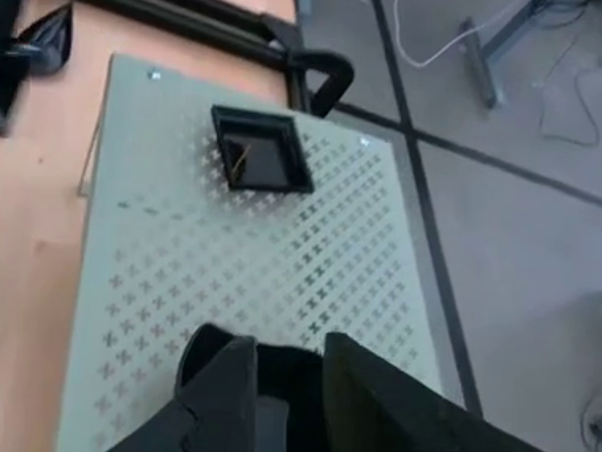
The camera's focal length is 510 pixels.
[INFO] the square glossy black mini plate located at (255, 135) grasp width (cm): 6
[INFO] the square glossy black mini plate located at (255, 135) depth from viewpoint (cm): 34
